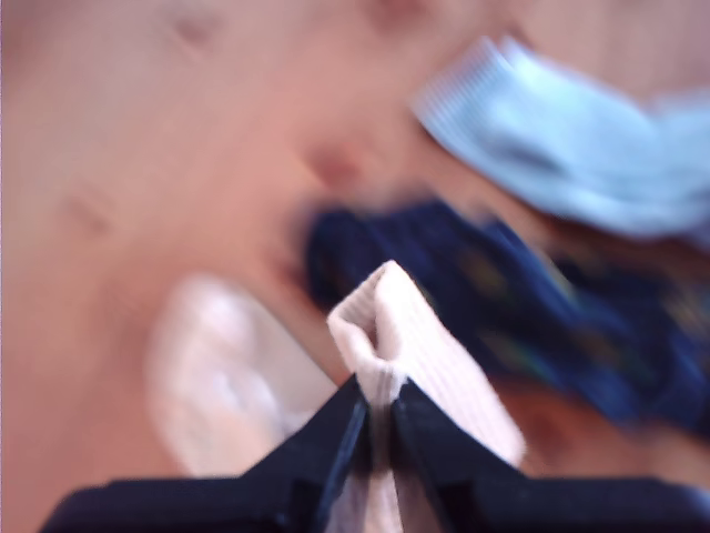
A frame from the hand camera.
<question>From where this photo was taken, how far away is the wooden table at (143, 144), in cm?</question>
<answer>It's roughly 21.8 cm from the lens.</answer>
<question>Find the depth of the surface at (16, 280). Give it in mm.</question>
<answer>Roughly 196 mm from the viewpoint.</answer>
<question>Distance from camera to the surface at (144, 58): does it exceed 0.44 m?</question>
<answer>no</answer>
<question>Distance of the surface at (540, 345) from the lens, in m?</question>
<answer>The depth is 0.219 m.</answer>
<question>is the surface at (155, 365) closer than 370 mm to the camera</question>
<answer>yes</answer>
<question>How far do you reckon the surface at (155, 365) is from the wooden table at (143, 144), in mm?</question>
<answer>The distance is about 95 mm.</answer>
